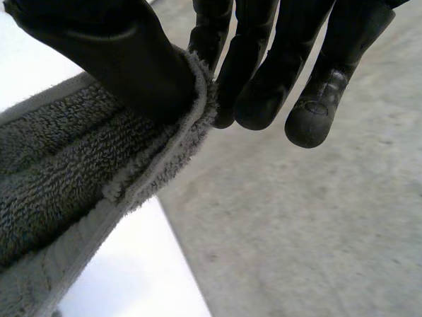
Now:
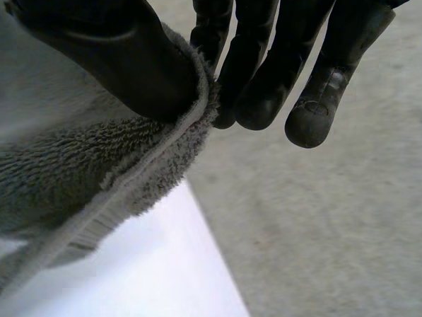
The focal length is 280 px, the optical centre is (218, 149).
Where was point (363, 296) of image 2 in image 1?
out of view
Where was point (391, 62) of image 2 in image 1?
[381, 138]
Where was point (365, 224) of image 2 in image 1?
[378, 307]
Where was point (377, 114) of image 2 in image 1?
[374, 188]
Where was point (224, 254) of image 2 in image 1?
out of view
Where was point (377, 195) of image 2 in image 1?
[387, 274]
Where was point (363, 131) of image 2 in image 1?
[363, 206]
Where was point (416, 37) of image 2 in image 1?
[401, 115]
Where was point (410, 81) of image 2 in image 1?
[402, 156]
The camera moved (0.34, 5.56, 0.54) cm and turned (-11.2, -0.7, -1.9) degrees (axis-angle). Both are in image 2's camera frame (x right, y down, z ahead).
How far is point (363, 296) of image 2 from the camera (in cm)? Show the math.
In image 1: out of view, so can't triangulate
Estimated depth ~ 62.3 cm
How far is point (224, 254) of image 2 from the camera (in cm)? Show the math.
In image 1: out of view, so can't triangulate
Estimated depth ~ 75.7 cm
